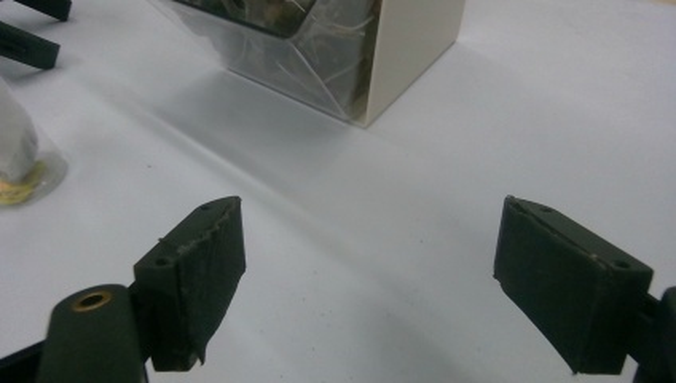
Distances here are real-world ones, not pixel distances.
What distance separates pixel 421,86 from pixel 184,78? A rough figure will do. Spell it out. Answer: Seventeen centimetres.
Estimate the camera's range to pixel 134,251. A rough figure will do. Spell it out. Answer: Seventeen centimetres.
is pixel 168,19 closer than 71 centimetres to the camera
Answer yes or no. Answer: Yes.
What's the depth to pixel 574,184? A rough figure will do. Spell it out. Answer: Eighteen centimetres.
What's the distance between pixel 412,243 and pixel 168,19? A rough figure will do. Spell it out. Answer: Thirty-one centimetres.
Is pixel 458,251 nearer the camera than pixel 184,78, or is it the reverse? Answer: Pixel 458,251.
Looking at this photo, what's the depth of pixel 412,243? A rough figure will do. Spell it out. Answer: Sixteen centimetres.
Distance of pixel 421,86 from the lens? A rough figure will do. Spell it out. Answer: Twenty-four centimetres.
